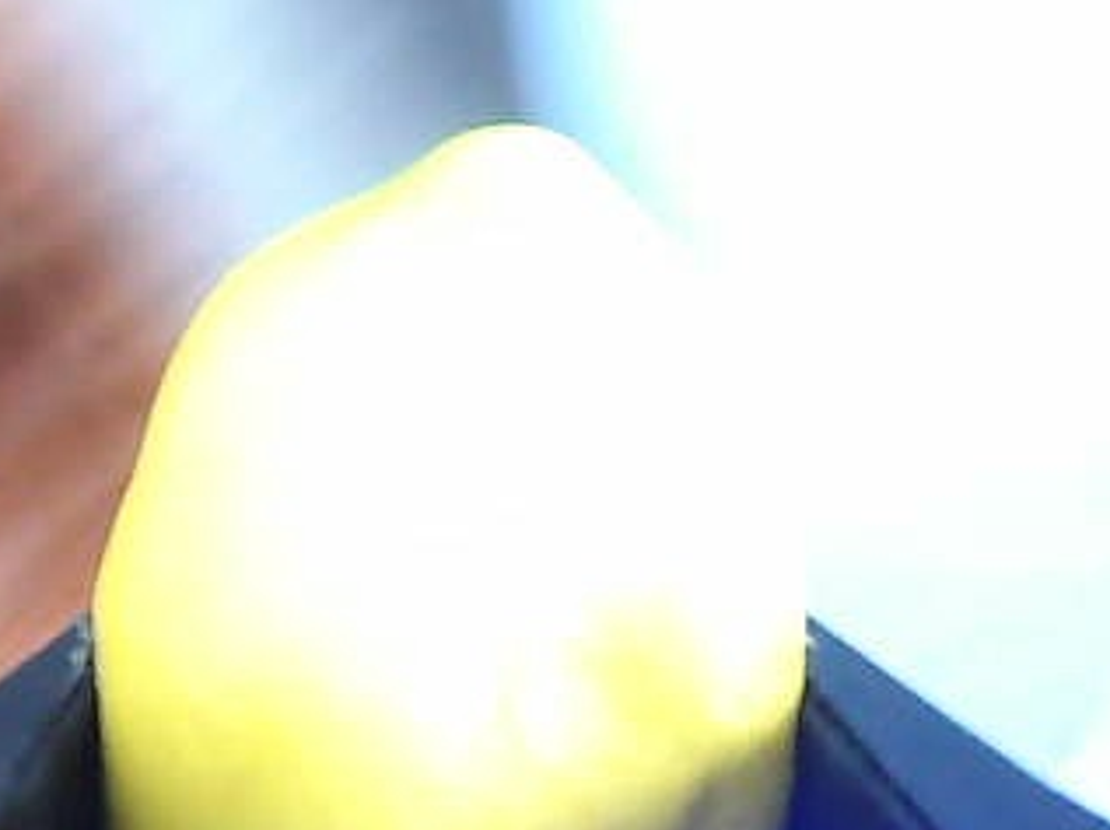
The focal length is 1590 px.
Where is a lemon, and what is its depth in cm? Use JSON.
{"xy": [449, 593], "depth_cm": 9.8}
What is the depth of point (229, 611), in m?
0.102
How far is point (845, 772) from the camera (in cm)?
10.6
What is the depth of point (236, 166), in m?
0.295
